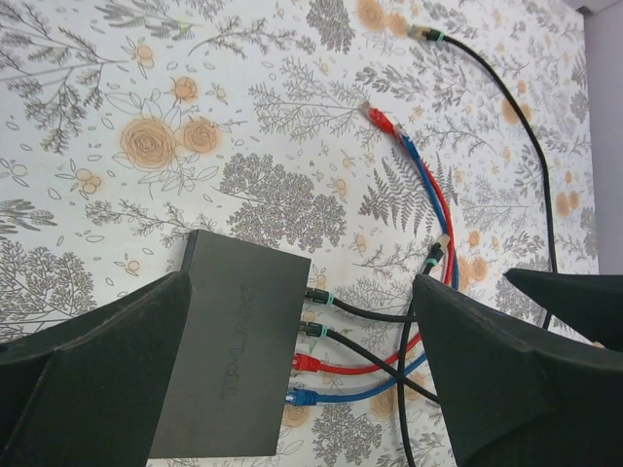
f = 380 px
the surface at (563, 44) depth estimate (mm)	640
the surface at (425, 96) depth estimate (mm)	452
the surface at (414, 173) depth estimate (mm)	432
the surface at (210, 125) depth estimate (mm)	315
